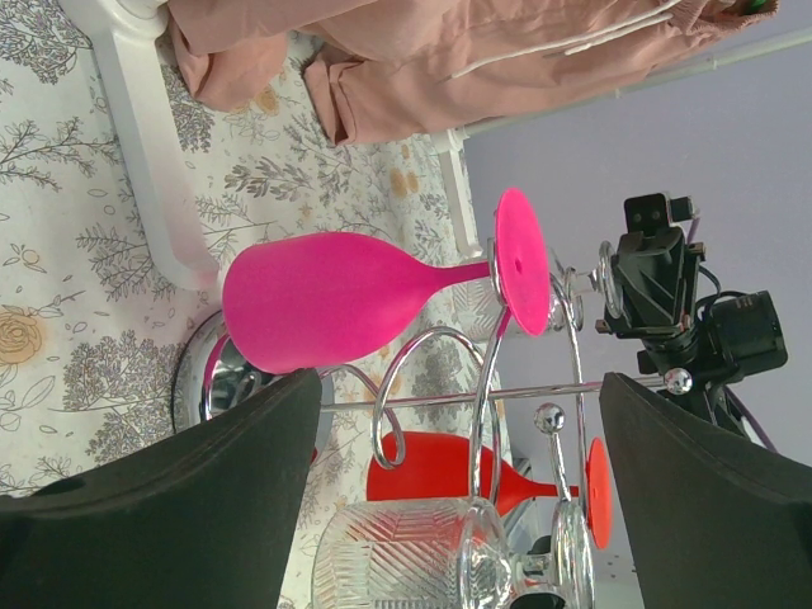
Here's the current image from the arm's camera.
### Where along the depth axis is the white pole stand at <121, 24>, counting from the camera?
~323 millimetres.

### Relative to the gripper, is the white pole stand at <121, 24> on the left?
Yes.

